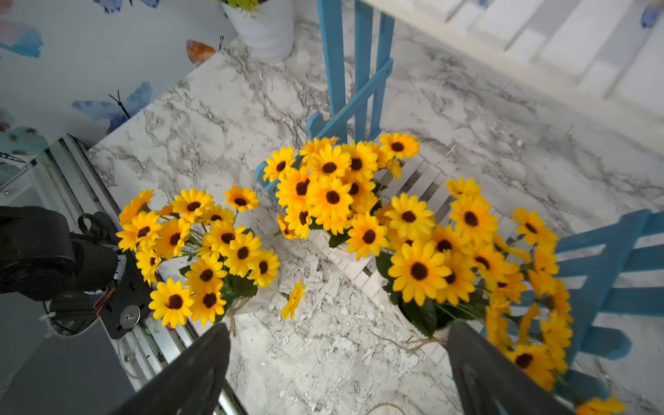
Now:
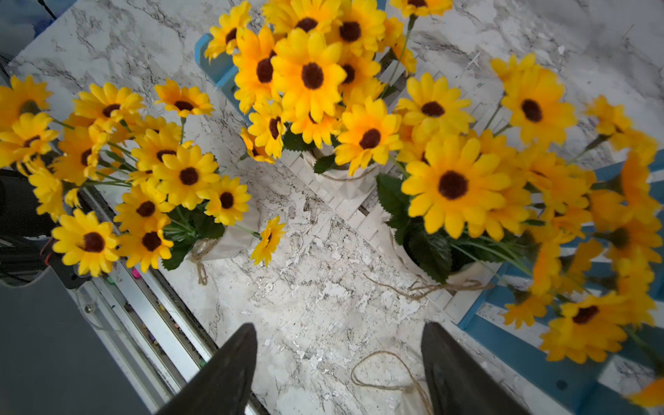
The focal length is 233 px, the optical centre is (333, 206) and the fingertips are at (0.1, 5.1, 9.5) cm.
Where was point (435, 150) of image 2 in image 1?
[407, 249]
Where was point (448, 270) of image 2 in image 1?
[434, 326]
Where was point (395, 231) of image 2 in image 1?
[390, 294]
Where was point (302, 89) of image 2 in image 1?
[326, 204]
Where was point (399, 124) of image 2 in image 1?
[386, 230]
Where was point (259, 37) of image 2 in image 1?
[300, 172]
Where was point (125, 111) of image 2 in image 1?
[203, 208]
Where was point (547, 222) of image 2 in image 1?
[493, 291]
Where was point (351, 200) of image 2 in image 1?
[357, 263]
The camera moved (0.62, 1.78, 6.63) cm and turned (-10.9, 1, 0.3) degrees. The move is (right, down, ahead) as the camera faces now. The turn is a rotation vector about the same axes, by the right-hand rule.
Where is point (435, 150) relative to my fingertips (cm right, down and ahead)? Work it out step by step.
In image 1: (407, 249)
Lens distortion: small, but non-square pixels can throw off triangulation
Depth: about 9.4 cm
Right of the camera: about 4.1 cm
Down from the camera: about -2.1 cm
Offset = (right, down, depth) - fingertips = (4.1, -2.1, 9.4) - (0.1, 5.1, 9.5) = (4.0, -7.2, -0.1) cm
Between the fingers? no
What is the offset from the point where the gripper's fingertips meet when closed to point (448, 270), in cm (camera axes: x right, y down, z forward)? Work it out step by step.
In image 1: (434, 326)
Lens distortion: small
With the camera's turn undone = (434, 326) rotated by (10.9, -1, -0.3) degrees = (423, 273)
Shift in x = 423 - 448 = -25 px
Pixels from centre = 423 - 333 = 90 px
Depth = (focal length * move right - pixels from centre * move ahead) / shift = (233 * 0.62 - 90 * 6.63) / (-25) = (144.46 - 596.7) / (-25) = -452.24 / (-25) = 18.1 cm
Right of the camera: about 8.9 cm
Down from the camera: about 4.6 cm
Offset = (right, down, depth) - fingertips = (8.9, 4.6, 18.1) - (0.1, 5.1, 9.5) = (8.8, -0.5, 8.6) cm
Between the fingers? no
